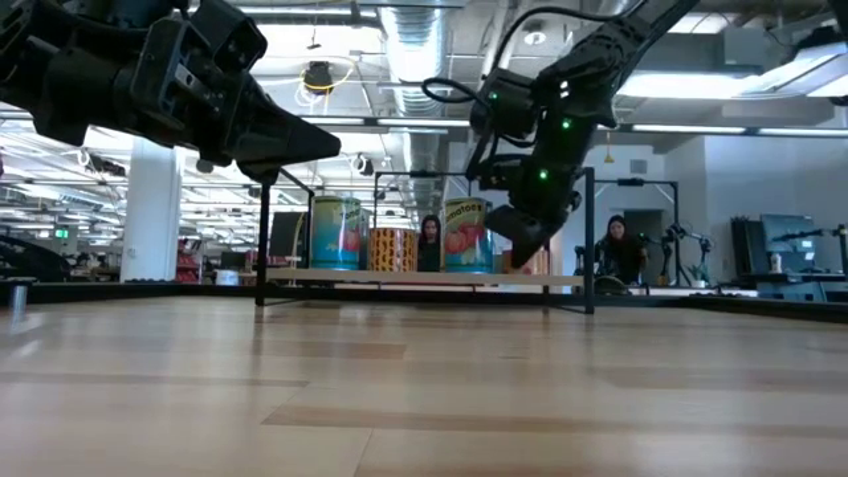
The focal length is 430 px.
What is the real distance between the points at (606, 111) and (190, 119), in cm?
37.5
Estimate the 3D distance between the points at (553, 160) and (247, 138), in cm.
31.0
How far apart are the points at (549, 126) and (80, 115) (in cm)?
41.1
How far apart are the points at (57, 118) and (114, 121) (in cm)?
4.5
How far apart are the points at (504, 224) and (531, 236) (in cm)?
3.1
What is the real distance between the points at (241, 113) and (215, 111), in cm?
1.7
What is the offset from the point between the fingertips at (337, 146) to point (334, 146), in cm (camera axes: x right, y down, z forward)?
-0.1, 0.1, -0.4
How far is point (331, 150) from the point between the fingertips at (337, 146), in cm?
0.7
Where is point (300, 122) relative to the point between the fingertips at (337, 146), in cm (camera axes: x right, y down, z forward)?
-2.5, -1.5, -1.1
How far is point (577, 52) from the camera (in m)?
0.442
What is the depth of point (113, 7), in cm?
30.5
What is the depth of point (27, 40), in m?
0.306
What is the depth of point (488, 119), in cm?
48.5
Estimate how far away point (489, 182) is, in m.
0.501
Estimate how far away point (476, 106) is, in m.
0.483
